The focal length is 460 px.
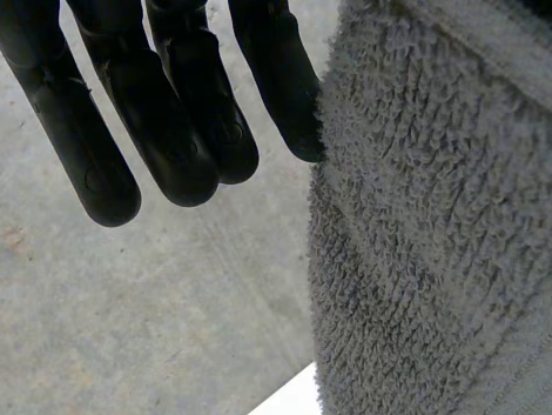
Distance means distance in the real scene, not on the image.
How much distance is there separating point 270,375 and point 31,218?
1.410ft

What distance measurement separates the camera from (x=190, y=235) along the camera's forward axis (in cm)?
69.6

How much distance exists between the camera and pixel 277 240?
2.457 ft

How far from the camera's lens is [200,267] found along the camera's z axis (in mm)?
698

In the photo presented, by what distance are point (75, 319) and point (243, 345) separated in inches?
9.97

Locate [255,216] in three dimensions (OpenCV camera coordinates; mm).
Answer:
(-34, 15, 738)

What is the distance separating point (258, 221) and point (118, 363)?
11.76 inches

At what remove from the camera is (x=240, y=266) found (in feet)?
2.368

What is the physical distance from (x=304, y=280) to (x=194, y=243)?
0.636 feet

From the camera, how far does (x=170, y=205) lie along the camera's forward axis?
0.687 metres

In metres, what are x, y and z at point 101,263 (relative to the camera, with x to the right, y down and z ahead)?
(-0.250, 0.081, 0.644)

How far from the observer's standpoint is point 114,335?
2.111 ft

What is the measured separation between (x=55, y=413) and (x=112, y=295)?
17.4cm

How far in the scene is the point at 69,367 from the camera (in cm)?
61.8

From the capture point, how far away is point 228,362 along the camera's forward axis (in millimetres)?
703

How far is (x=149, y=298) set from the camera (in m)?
0.666

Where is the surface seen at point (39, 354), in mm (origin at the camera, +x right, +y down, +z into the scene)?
(-324, 201, 605)

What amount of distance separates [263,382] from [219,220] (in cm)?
26.5
